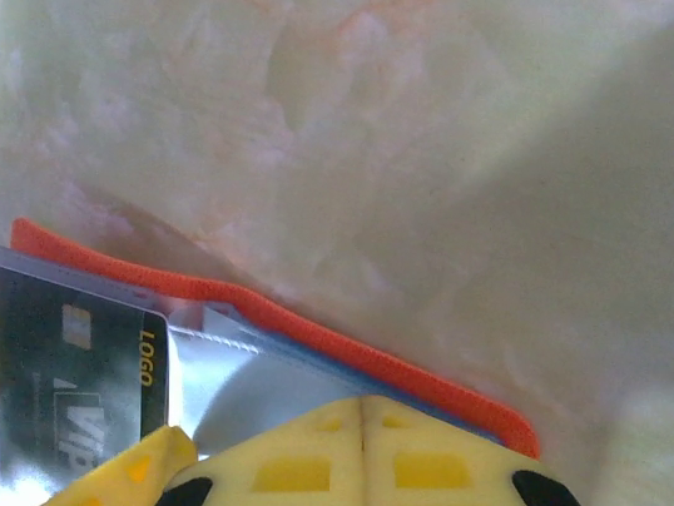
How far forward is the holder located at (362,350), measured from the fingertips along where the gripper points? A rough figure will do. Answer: 12 mm
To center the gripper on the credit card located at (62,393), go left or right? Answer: left
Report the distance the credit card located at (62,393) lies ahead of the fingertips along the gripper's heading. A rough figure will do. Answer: 33 mm
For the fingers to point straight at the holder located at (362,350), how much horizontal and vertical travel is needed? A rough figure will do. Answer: right by 0 mm and up by 8 mm
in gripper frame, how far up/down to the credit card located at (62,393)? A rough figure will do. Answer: down by 24 mm
